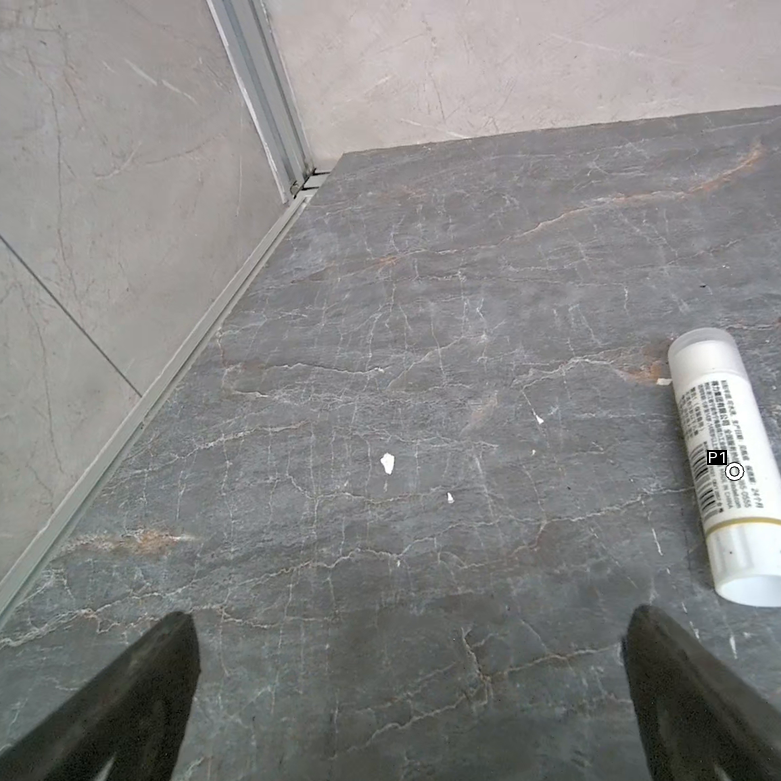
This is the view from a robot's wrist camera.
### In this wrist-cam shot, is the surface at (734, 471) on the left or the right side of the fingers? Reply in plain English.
Pretty sure it's right.

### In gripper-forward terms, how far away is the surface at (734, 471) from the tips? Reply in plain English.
59 mm forward.

